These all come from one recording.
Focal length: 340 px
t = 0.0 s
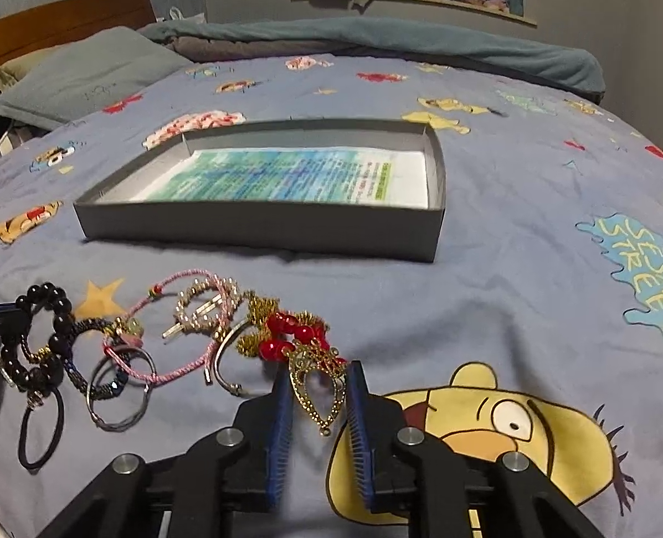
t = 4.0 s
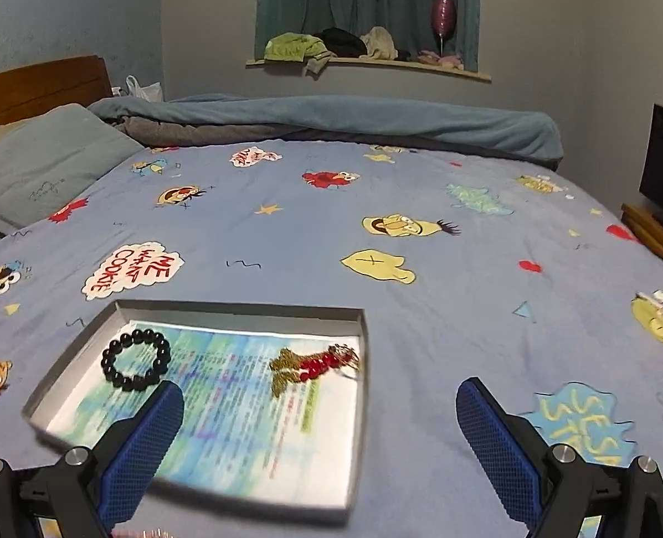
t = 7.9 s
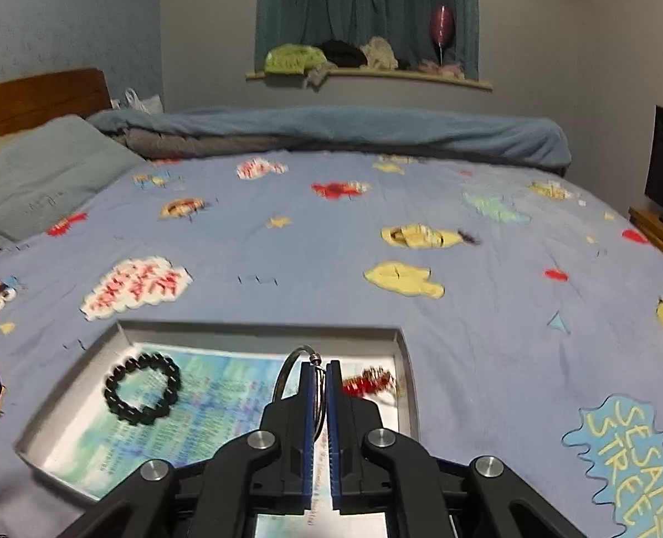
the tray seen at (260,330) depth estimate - 296 millimeters.
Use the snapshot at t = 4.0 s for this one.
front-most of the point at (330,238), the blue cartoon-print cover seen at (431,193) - The point at (330,238).
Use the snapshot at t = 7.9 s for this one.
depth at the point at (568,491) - 159 millimeters.
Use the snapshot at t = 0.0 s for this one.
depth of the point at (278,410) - 91 millimeters.
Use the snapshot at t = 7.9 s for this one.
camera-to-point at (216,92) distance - 2050 millimeters.
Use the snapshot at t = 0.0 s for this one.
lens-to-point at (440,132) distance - 397 millimeters.
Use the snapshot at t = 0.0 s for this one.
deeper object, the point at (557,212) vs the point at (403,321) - The point at (557,212).
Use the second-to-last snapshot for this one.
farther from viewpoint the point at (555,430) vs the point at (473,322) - The point at (473,322).
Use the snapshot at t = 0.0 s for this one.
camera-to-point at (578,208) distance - 260 millimeters.
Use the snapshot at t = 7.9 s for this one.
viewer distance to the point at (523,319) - 336 millimeters.
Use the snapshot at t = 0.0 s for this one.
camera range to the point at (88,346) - 171 millimeters.
